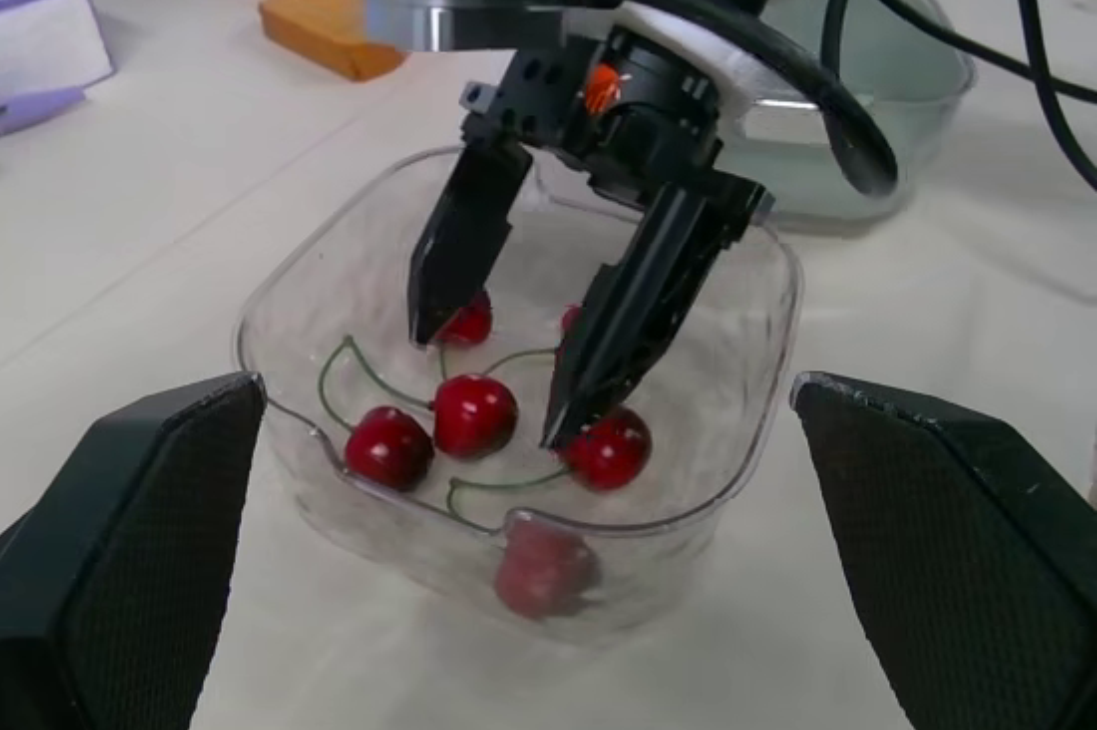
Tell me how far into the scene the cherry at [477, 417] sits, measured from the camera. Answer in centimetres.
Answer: approximately 27.0 cm
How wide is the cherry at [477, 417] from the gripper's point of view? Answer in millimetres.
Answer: approximately 30 mm
